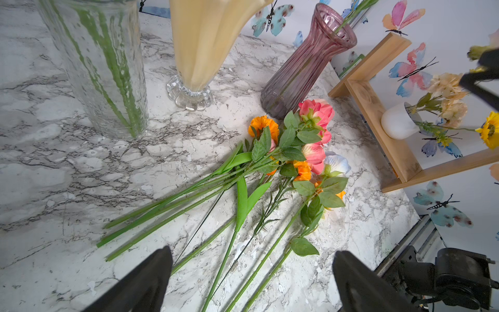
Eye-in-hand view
Prompt: Left or right: where is the pink bloom at (312, 151) relative to the jaws?
Response: Pretty sure it's right.

Prompt: Estimate how far the long green rose stem at (297, 215) sits to the left or right of the gripper tips. Report lengths in cm.
Response: I'd say 9.5 centimetres right.

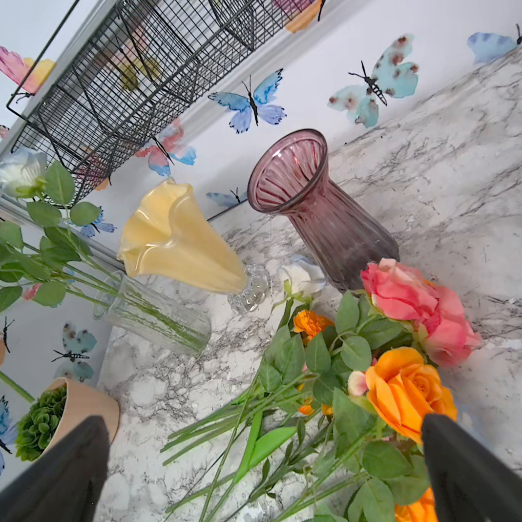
Prompt: Left or right: where is the orange bloom at (314, 321) relative to the jaws?
Response: Pretty sure it's right.

Prompt: Estimate how far the orange rose at (408, 394) sits to the left or right of the gripper tips. Report lengths in cm.
Response: I'd say 12.4 centimetres right.

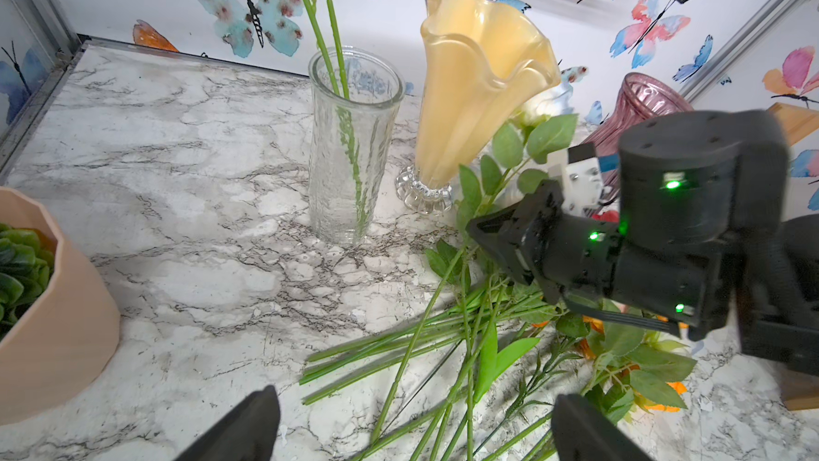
Prompt: Left or right: where is the long green rose stem at (387, 403) relative to the jaws?
Response: Pretty sure it's left.

Prompt: Estimate how far the tan pot at (54, 351) sits to the left or right of the gripper tips. Report lengths in cm.
Response: I'd say 24.1 centimetres left.

